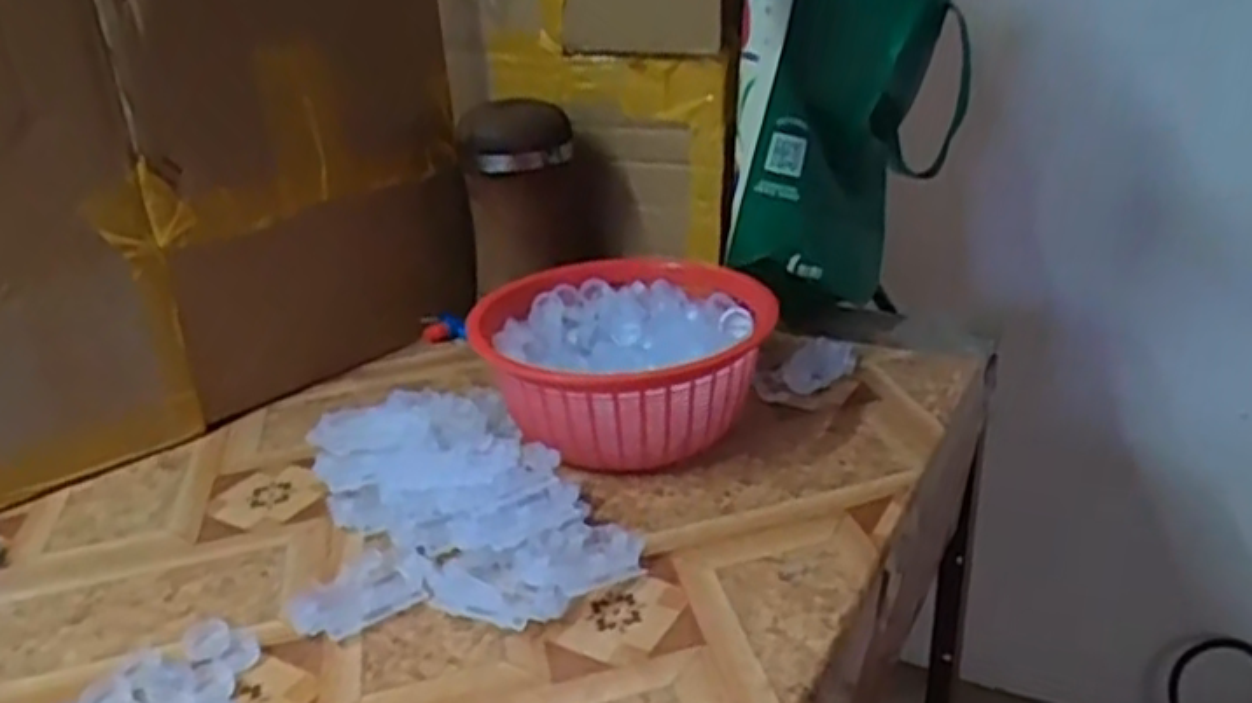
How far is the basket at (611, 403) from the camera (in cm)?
65.5
